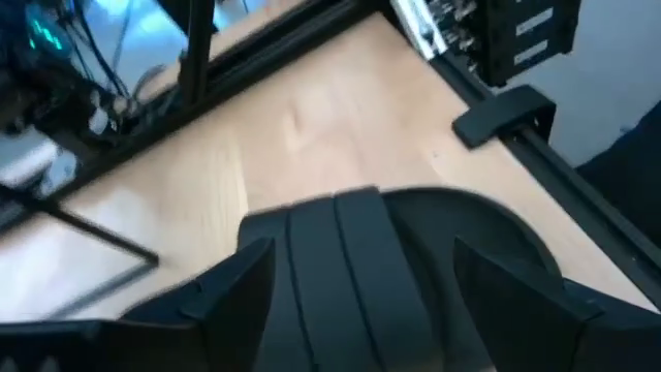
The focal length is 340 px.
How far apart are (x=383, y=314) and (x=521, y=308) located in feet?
0.220

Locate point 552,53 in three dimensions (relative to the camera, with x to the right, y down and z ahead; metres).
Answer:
(0.283, -0.177, 0.429)

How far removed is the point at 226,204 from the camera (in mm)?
288

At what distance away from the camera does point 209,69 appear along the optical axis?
0.374 metres

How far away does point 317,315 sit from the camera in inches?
5.43

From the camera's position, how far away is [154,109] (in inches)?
15.29

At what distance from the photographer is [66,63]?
349 mm

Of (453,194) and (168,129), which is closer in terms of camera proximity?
(453,194)

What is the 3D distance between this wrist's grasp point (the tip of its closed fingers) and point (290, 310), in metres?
0.053

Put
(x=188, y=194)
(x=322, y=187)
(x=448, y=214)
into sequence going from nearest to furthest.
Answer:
1. (x=448, y=214)
2. (x=322, y=187)
3. (x=188, y=194)

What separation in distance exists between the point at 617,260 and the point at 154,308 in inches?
7.48

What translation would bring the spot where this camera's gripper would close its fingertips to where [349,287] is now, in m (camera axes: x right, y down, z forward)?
(-0.003, 0.022, 0.032)

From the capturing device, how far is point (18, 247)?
1.347ft

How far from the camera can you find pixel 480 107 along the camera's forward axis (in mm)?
222

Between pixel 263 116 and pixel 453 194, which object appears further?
pixel 263 116

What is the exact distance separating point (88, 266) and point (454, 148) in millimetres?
354

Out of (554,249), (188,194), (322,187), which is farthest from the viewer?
(188,194)

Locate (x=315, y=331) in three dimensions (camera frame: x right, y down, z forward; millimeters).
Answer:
(-7, 57, 135)

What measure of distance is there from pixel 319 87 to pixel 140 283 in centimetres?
23.5

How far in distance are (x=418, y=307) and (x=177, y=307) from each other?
3.90 inches

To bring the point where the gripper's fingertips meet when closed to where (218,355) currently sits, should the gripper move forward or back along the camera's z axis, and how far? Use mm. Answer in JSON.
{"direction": "back", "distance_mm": 43}

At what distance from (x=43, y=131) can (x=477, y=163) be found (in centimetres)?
43.1

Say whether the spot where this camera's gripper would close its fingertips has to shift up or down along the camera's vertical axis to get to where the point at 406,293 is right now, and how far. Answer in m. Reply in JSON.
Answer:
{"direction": "down", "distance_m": 0.024}

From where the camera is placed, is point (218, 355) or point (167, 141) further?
point (167, 141)

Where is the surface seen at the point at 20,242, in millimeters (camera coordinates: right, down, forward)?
(-392, 66, 415)

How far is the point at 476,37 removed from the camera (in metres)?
0.401

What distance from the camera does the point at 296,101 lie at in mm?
323
